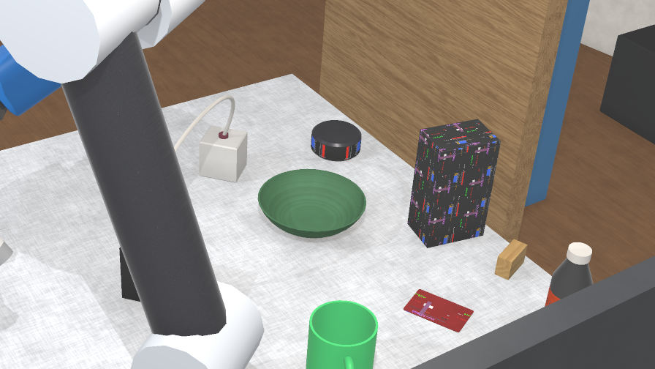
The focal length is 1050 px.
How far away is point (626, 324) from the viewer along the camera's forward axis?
0.610 m

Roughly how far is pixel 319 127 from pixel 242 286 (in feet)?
1.321

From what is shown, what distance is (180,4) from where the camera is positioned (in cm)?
103.2

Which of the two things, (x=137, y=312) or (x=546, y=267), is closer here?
(x=137, y=312)

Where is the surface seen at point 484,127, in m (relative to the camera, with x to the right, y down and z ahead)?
(0.232, -0.085, 1.556)

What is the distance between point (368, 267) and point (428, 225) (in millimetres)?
113

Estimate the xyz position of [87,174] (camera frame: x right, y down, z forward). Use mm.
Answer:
(-386, -16, 1689)

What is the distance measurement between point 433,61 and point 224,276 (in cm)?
124.0

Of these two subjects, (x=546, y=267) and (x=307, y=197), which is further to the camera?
(x=546, y=267)

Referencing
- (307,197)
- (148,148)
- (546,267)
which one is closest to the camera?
(148,148)

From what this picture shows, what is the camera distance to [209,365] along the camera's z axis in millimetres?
1056

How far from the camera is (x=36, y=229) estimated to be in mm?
1562

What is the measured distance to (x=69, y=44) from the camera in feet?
2.946

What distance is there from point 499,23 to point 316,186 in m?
0.873

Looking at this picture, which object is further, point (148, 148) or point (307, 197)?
point (307, 197)

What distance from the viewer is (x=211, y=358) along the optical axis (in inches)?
41.80

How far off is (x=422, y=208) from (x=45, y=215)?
569 mm

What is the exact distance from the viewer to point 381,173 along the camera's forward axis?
175.0 centimetres

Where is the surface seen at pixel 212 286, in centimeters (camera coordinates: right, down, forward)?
(-11.8, 10.4, 107.5)

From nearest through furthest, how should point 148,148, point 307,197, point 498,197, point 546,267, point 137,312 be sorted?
point 148,148
point 137,312
point 307,197
point 498,197
point 546,267

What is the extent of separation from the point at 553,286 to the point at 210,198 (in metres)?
0.572

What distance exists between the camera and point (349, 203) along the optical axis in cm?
163.7

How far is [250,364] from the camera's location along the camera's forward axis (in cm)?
135.8
